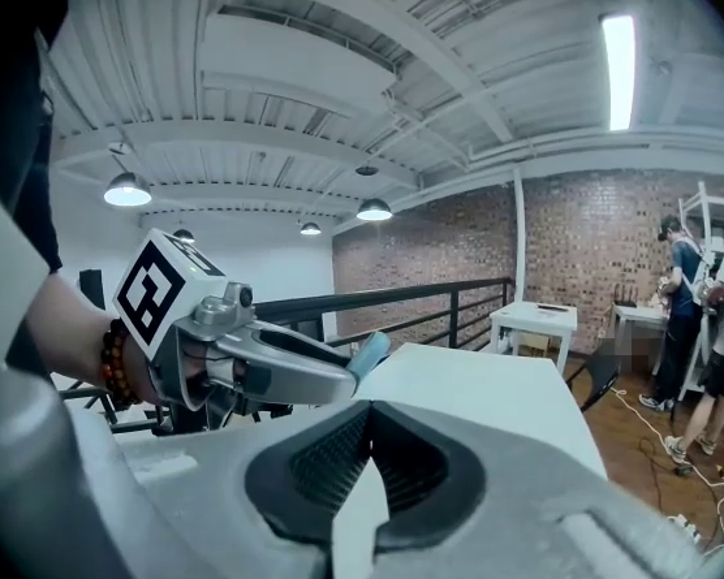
Find the difference in distance from the camera, the surface at (255, 243) versus the surface at (382, 130). (Unit: m)

2.38

Say the depth of the surface at (435, 139). (Unit: m)

2.09

I'd like the distance from the camera to the surface at (461, 242). (Unit: m)

2.88

